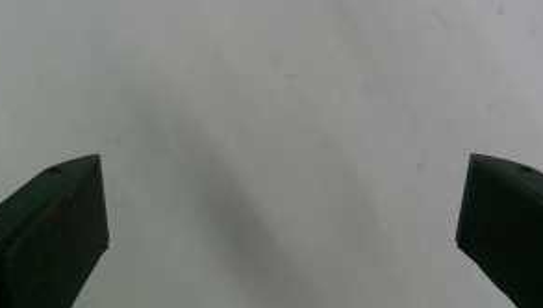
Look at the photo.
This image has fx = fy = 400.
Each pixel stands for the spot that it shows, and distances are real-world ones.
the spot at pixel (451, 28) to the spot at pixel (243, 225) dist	10.7 cm
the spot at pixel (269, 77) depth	15.1 cm
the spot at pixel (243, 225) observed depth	15.2 cm
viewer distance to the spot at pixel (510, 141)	15.6 cm
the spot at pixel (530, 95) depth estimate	15.6 cm
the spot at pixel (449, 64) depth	15.4 cm
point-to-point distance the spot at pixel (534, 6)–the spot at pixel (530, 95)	3.3 cm
